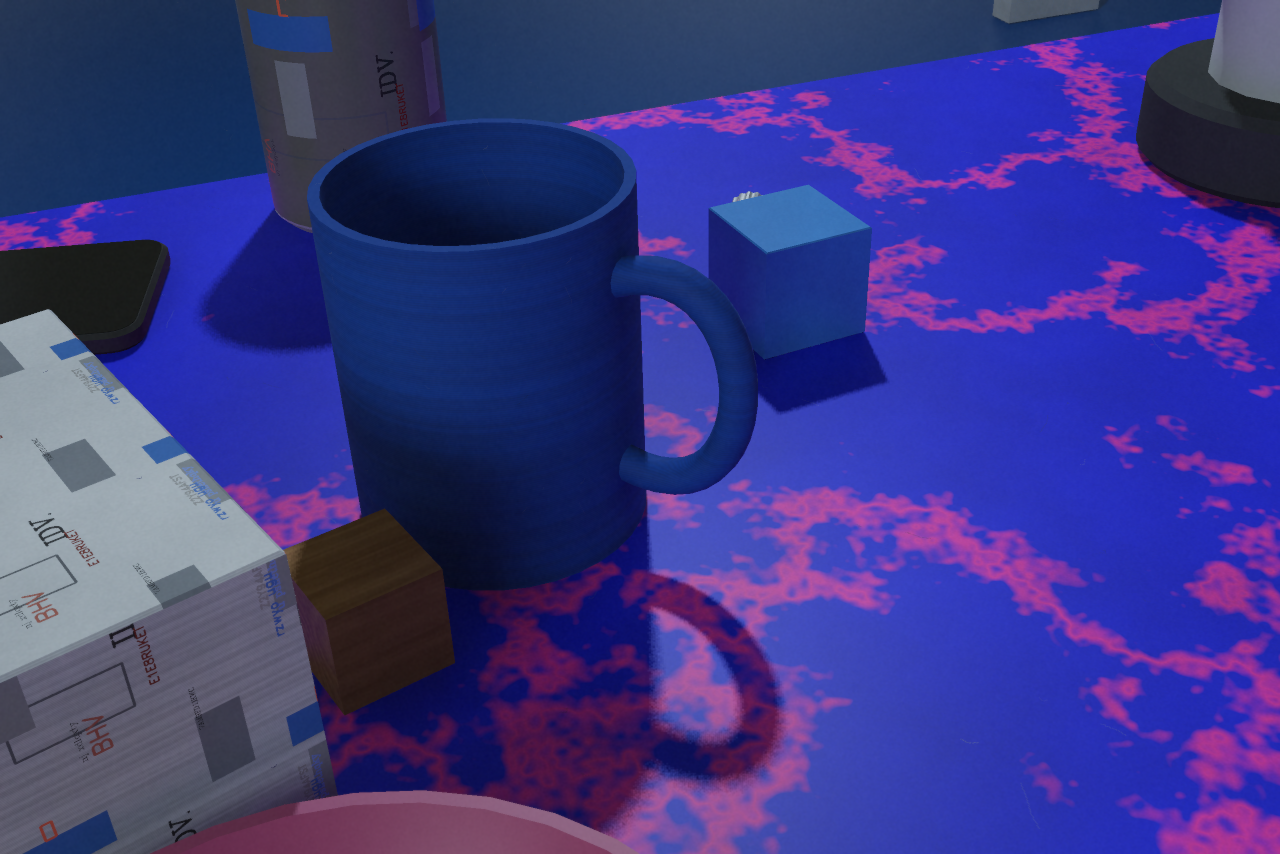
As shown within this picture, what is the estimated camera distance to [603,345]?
1.141 ft

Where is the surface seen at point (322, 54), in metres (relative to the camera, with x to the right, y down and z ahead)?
(-0.116, -0.136, 0.510)

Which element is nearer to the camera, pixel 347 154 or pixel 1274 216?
pixel 347 154

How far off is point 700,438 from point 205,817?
0.201 m

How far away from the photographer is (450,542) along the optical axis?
1.195 ft

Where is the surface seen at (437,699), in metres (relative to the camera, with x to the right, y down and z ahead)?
(-0.049, 0.066, 0.338)

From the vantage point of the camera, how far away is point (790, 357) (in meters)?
0.468

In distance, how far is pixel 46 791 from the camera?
0.808 ft

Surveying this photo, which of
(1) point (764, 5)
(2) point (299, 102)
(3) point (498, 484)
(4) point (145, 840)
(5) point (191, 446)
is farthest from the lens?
(1) point (764, 5)

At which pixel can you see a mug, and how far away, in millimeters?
(508, 344), 331 millimeters

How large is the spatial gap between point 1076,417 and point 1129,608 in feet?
0.295

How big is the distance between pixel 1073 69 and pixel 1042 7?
2.747 meters

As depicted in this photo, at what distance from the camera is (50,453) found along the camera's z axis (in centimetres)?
28.6

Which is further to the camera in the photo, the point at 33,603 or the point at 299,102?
the point at 299,102

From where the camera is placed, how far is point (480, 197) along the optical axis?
0.395 m

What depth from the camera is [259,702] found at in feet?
0.882

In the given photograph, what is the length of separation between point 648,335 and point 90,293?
0.664 ft

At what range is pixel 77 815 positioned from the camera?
25.3 centimetres
